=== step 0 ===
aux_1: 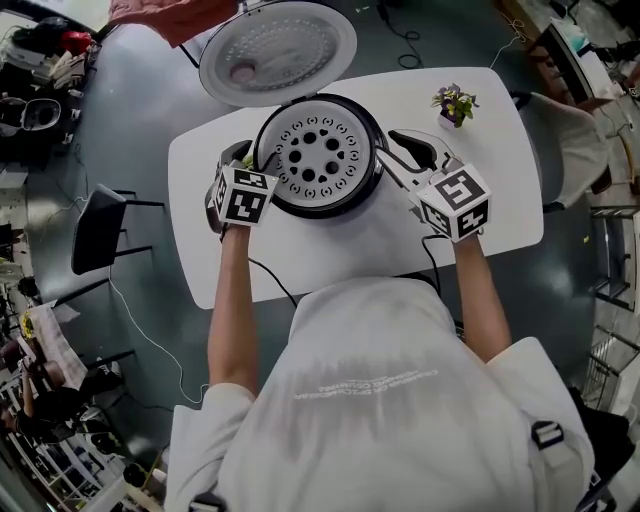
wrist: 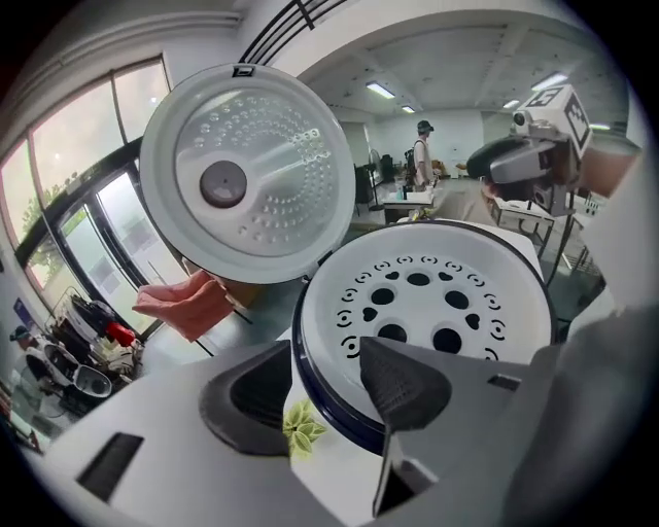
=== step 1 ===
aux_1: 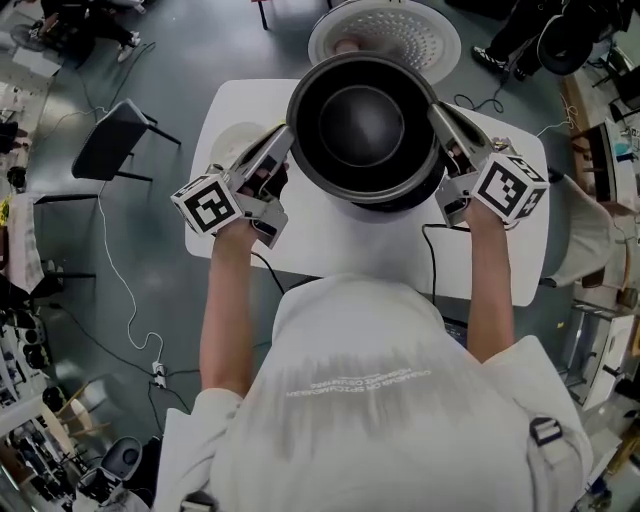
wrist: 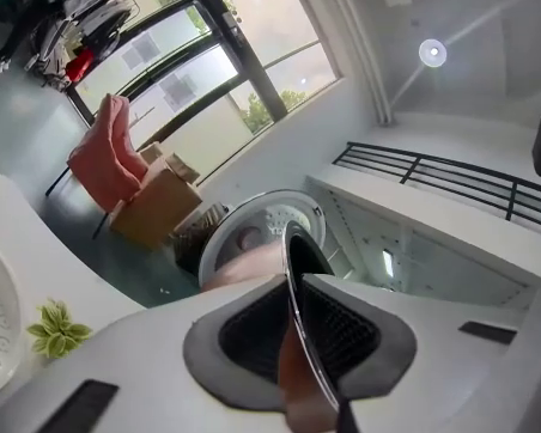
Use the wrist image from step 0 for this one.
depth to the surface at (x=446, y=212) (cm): 86
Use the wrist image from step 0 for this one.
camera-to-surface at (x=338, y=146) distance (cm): 20
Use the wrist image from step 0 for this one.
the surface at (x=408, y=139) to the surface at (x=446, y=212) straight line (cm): 515
